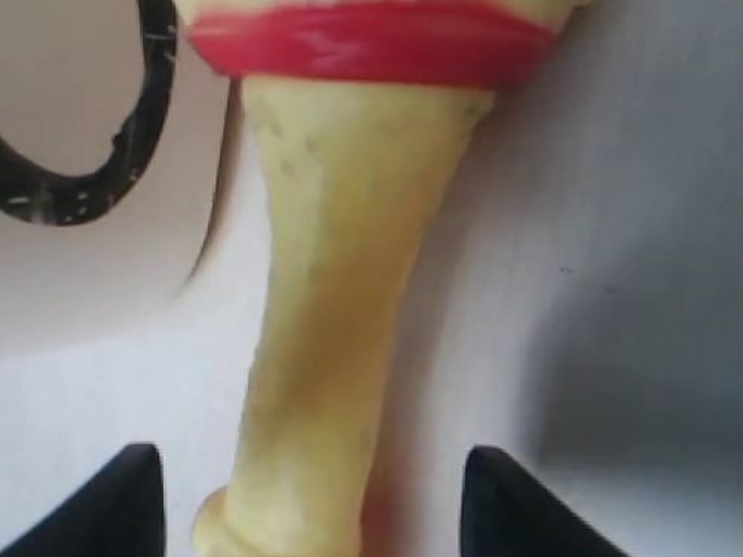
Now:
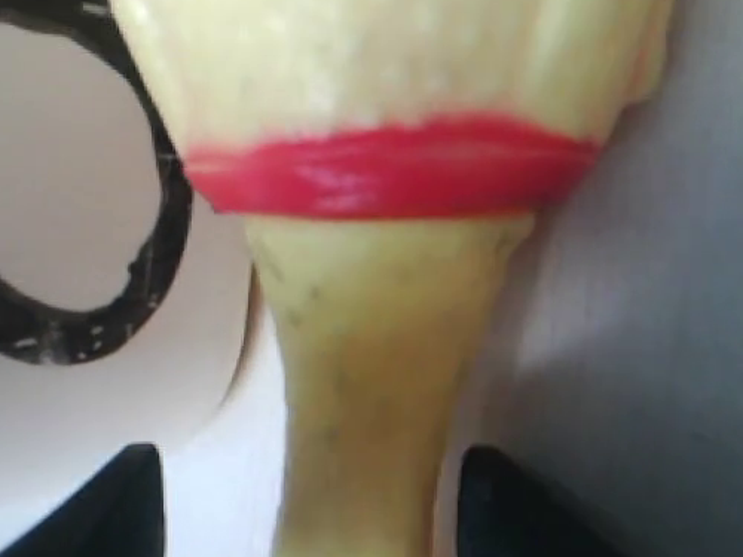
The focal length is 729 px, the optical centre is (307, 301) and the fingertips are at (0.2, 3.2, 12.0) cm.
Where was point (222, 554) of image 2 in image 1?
[183, 420]
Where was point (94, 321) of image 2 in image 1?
[80, 187]
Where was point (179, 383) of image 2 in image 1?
[151, 257]
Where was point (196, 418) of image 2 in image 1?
[164, 293]
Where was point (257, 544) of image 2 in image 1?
[219, 408]
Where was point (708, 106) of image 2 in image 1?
[643, 16]
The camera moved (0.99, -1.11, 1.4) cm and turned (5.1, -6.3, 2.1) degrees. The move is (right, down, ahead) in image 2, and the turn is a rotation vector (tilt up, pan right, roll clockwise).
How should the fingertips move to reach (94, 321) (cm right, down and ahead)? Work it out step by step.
Match in image 1: (80, 187)
Lens distortion: small
With the camera's turn undone = (80, 187) rotated by (-5.1, 6.3, -2.1) degrees = (164, 262)
Shift in x = 164 - 94 = 70 px
Pixels from centre = 164 - 307 = -143 px
Depth = (focal length * move right - pixels from centre * move ahead) / shift = (729 * 0.99 - (-143) * 1.4) / 70 = (721.71 - (-200.2)) / 70 = 921.91 / 70 = 13.2 cm
Right of the camera = (x - centre x) * depth / focal length = (94 - 307) * 13.2 / 729 = -3.9 cm
Down from the camera = (y - centre y) * depth / focal length = (321 - 301) * 13.2 / 729 = 0.4 cm
From the fingertips = (right, down, depth) - fingertips = (-3.9, 0.4, 13.2) - (0.2, 3.2, 12.0) = (-4.1, -2.8, 1.2) cm
Would closing now pinch that exact spot? no
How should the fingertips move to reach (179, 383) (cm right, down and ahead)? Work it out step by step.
Match in image 1: (151, 257)
Lens distortion: small
With the camera's turn undone = (151, 257) rotated by (-5.1, 6.3, -2.1) degrees = (233, 326)
Shift in y = 326 - 383 = -57 px
Pixels from centre = 326 - 301 = 25 px
Depth = (focal length * move down - pixels from centre * move ahead) / shift = (729 * (-1.11) - 25 * 1.4) / (-57) = (-809.19 - 35) / (-57) = -844.19 / (-57) = 14.8 cm
Right of the camera = (x - centre x) * depth / focal length = (179 - 307) * 14.8 / 729 = -2.6 cm
Down from the camera = (y - centre y) * depth / focal length = (383 - 301) * 14.8 / 729 = 1.7 cm
From the fingertips = (right, down, depth) - fingertips = (-2.6, 1.7, 14.8) - (0.2, 3.2, 12.0) = (-2.8, -1.5, 2.8) cm
Would closing now pinch that exact spot? no
